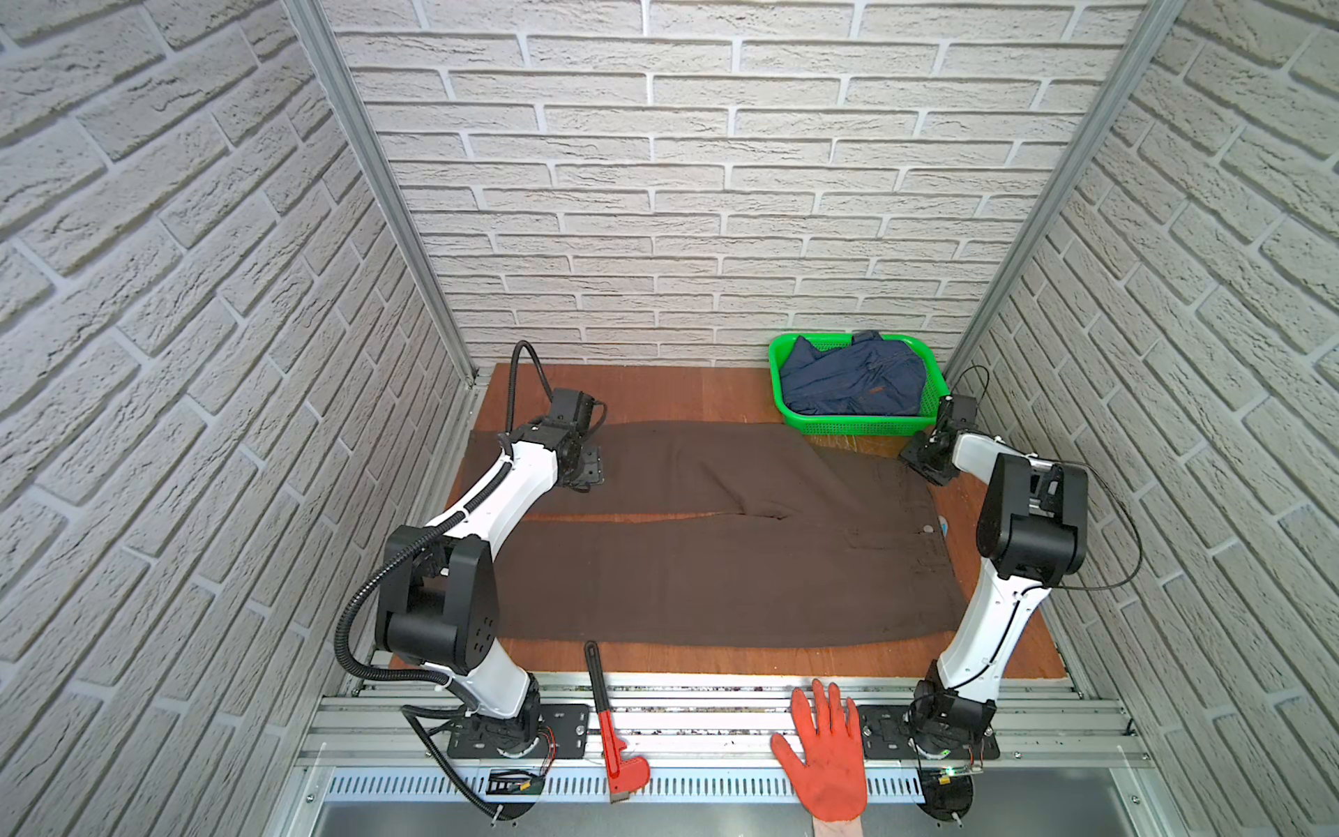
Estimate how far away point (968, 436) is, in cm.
76.7
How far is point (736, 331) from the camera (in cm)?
119.7
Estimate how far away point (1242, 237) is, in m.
0.61
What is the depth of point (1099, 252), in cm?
83.9
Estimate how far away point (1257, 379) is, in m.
0.60
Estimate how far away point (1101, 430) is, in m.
0.83
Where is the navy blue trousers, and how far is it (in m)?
(872, 375), 1.147 m
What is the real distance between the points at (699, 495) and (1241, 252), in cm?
84.1
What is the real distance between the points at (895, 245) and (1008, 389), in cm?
39.3
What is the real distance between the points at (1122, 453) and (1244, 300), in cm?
26.2
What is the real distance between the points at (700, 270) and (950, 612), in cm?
80.2
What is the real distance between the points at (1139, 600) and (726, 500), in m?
0.66
